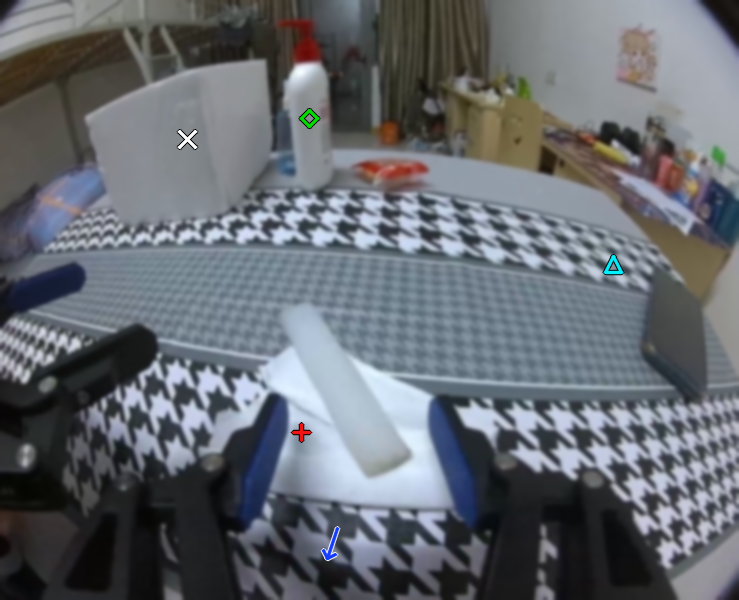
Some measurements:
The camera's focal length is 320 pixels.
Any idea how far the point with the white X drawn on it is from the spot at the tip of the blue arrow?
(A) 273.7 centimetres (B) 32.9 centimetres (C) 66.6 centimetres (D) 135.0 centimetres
B
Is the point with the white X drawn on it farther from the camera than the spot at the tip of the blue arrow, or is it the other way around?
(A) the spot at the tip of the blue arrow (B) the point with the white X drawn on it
B
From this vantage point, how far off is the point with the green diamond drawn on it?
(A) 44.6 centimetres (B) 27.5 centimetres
B
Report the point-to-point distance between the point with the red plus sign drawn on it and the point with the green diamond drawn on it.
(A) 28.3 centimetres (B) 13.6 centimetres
A
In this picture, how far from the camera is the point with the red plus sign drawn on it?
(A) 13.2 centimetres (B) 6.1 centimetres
A
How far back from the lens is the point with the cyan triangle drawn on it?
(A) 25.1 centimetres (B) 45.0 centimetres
A
